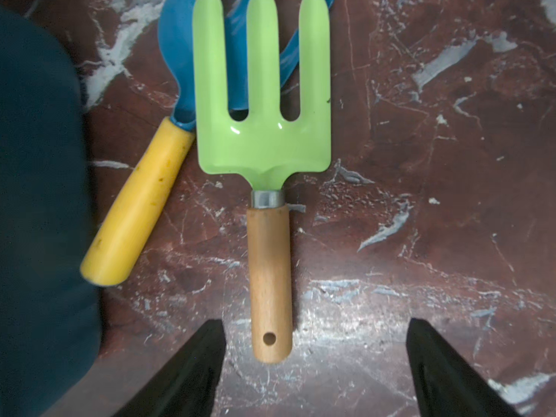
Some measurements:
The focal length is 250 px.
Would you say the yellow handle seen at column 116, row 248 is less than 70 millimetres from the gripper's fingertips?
no

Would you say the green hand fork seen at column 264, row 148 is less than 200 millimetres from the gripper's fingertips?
yes

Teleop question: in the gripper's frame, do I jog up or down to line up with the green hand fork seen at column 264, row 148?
up

